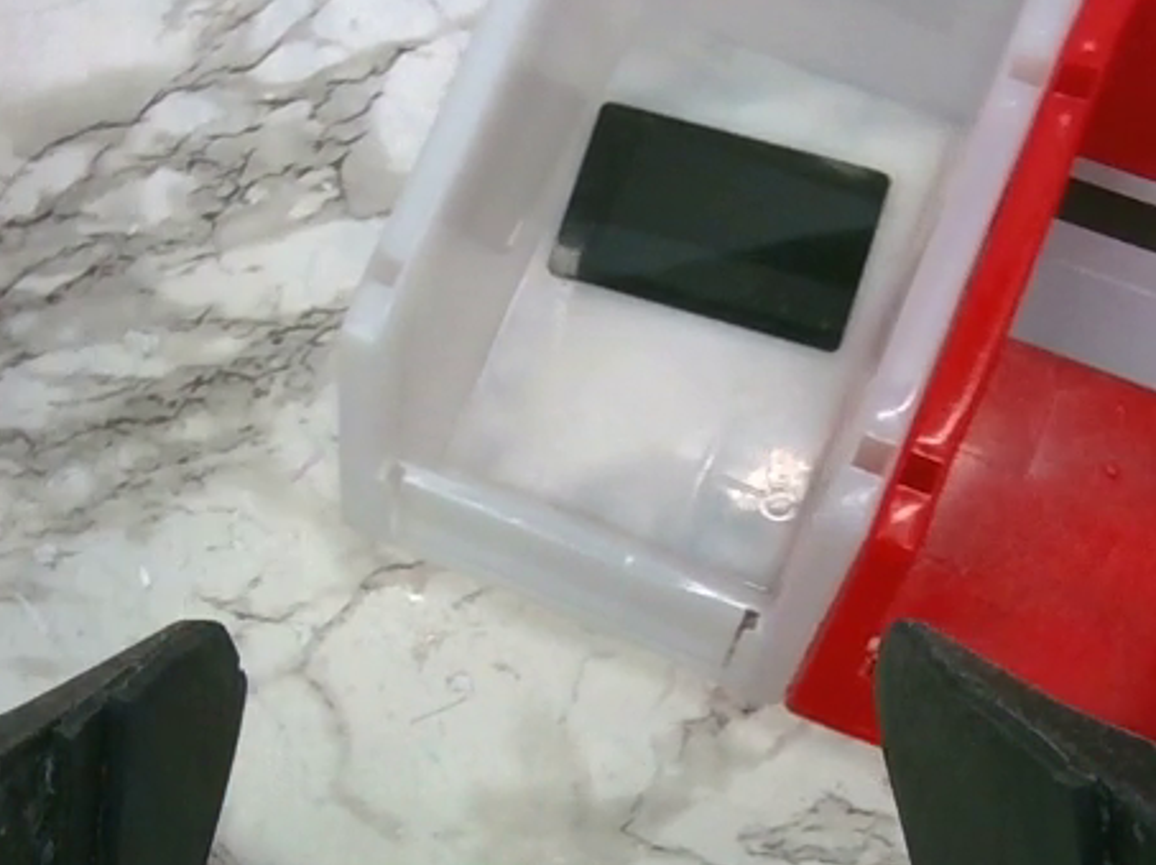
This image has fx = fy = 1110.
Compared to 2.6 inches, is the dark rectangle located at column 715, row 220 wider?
no
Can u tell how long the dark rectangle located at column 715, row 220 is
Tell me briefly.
Probably 3.3 inches.
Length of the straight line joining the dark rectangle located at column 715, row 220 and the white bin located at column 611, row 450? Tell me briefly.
2.8 inches or so.
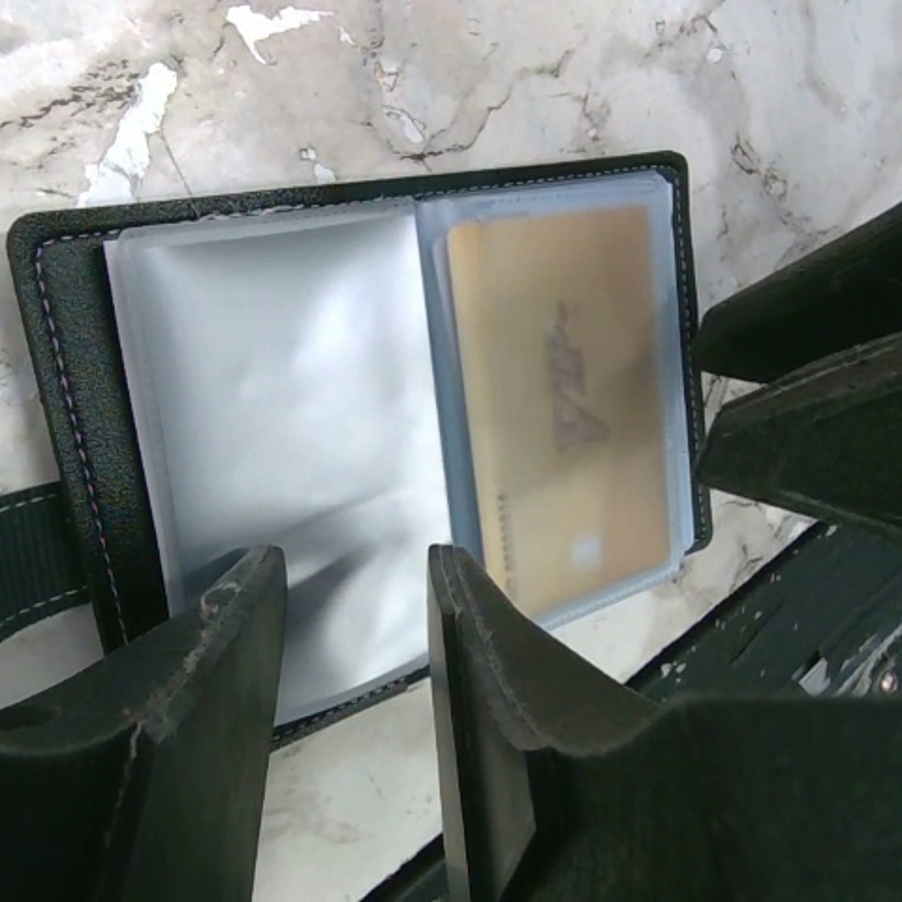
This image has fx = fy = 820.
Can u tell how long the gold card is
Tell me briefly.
Probably 3.4 inches.
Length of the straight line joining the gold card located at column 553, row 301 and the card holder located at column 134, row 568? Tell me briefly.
4.0 inches or so.
